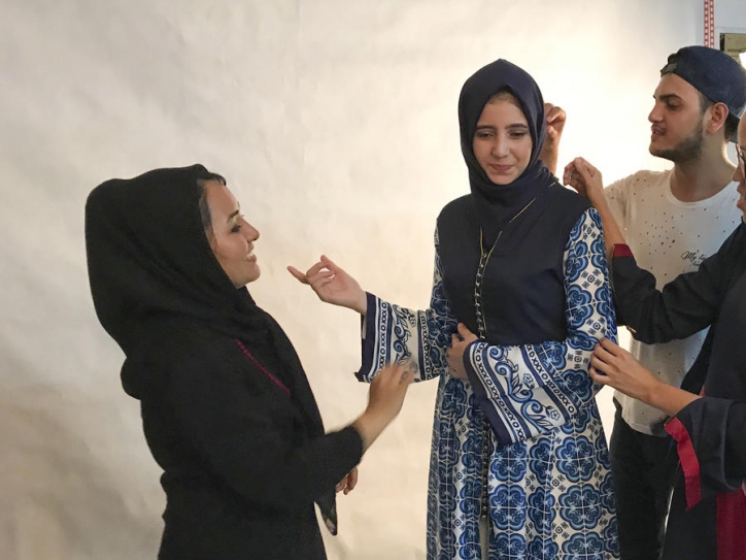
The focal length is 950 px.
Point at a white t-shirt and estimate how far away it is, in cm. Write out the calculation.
Pixel: (667, 258)
Opposite edges: (650, 433), (671, 171)
Size in the image = √((671 − 650)² + (433 − 171)²) = 263 px
Physical size ≈ 58.4 cm
Depth = focal length × physical size ÷ size in the image = 950 × 58.4 ÷ 263 = 211.0 cm
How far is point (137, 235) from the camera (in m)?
1.558
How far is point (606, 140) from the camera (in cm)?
295.0
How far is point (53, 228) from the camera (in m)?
2.371
